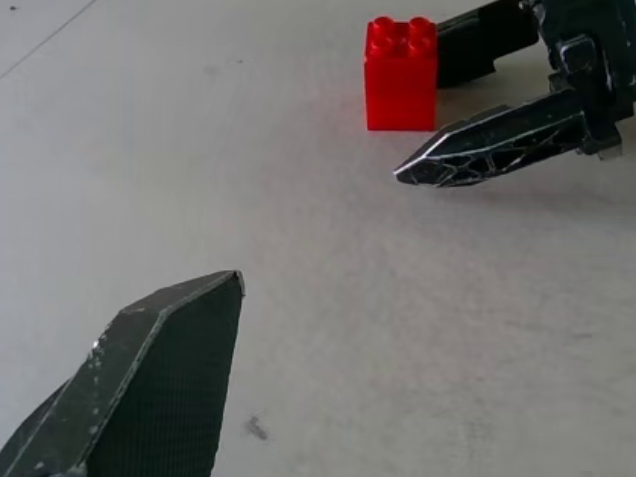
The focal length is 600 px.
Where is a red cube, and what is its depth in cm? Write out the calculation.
Pixel: (403, 47)
Edges: (400, 23), (400, 129)
Size in the image = 129 − 23 = 106 px
Real size ≈ 4.5 cm
Distance from the camera = focal length × real size ÷ size in the image = 600 × 4.5 ÷ 106 = 25.5 cm
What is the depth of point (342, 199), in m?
0.239
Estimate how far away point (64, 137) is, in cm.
26.6
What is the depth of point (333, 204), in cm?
23.7
